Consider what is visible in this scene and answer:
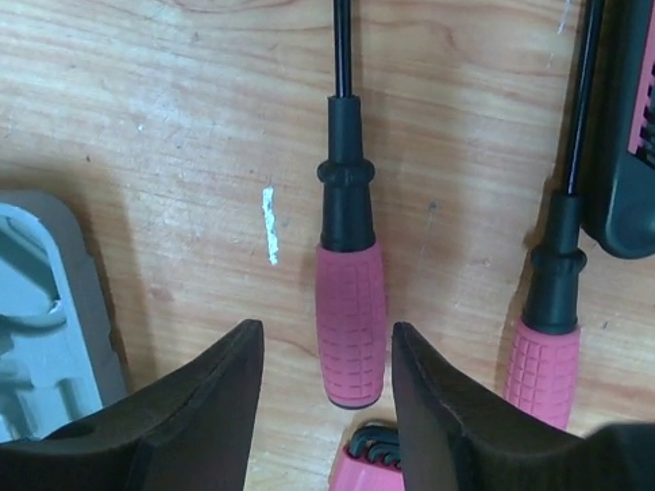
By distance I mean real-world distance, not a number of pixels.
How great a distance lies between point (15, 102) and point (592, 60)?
16.3 cm

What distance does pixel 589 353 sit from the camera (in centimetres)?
17.8

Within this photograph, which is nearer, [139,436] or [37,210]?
[139,436]

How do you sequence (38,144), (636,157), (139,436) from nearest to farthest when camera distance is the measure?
1. (139,436)
2. (636,157)
3. (38,144)

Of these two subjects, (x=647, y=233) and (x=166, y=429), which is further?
(x=647, y=233)

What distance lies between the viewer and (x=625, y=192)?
13.7cm

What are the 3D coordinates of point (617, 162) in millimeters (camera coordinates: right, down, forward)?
(76, -22, 135)

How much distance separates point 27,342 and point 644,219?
197 millimetres

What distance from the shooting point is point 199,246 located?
0.569 feet

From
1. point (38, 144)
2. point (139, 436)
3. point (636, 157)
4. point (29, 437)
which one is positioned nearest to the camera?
point (139, 436)

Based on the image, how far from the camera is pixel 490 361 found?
0.18m

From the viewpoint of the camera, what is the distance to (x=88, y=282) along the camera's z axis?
6.57 inches

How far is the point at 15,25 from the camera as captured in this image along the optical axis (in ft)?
0.49

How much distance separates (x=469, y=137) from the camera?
0.15 meters

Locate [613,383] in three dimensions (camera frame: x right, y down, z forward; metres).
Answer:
(0.103, 0.049, 0.182)

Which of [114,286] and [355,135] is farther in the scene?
[114,286]

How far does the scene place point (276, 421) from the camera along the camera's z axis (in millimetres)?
202

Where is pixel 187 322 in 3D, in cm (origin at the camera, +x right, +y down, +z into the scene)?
(-4.9, 2.7, 18.6)

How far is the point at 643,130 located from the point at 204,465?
5.12 inches

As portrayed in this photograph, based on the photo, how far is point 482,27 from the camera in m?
0.14

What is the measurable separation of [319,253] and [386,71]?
55 millimetres

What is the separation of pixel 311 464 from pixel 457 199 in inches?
4.87

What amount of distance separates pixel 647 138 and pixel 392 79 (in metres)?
0.07
